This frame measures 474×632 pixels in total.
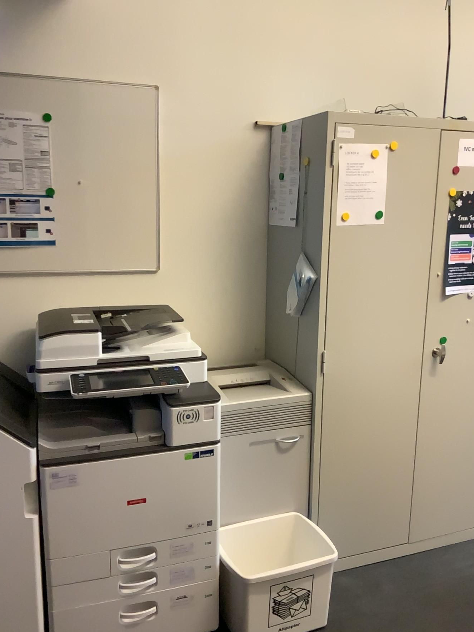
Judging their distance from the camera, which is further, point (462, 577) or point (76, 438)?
point (462, 577)

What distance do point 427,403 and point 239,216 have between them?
1168 mm

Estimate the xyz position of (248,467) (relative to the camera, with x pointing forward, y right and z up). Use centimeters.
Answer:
(226, 4, -60)

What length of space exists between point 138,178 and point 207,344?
805 millimetres

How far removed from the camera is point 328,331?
2.25 meters

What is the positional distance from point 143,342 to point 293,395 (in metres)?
0.64

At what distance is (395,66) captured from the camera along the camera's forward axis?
2703 mm

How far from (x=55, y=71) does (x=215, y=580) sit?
1983 millimetres

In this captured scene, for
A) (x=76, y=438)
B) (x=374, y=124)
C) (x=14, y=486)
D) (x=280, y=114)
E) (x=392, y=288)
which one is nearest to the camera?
(x=14, y=486)

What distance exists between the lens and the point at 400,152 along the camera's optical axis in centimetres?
220

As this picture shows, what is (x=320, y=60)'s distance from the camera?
256 centimetres

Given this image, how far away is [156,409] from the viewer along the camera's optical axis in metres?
1.90

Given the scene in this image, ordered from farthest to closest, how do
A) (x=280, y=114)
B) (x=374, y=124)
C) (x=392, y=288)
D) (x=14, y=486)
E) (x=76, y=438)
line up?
(x=280, y=114)
(x=392, y=288)
(x=374, y=124)
(x=76, y=438)
(x=14, y=486)

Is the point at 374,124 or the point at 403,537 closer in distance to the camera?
the point at 374,124

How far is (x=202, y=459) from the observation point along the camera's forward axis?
75.8 inches

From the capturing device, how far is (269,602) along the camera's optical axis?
2052 mm

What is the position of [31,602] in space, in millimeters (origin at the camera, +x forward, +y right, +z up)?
(1827, -660, -917)

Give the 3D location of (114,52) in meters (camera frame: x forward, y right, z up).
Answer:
(2.23, -0.48, 1.03)

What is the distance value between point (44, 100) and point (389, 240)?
1.44 meters

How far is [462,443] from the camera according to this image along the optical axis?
262 cm

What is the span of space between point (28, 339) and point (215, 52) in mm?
1421

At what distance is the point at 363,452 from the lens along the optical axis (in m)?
2.43

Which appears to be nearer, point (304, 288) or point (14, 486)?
point (14, 486)
